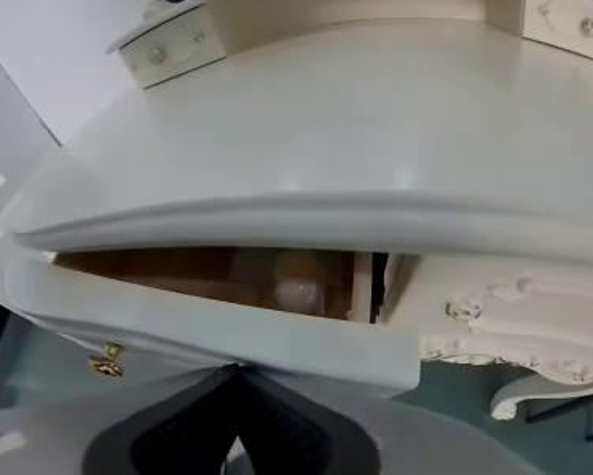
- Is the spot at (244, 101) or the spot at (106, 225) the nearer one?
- The spot at (106, 225).
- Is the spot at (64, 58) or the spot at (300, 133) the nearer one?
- The spot at (300, 133).
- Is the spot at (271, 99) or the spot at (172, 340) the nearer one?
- The spot at (172, 340).
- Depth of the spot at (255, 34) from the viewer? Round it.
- 11 inches.
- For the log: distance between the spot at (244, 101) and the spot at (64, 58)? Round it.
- 26 inches.
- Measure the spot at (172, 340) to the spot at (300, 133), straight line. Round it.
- 4 inches.
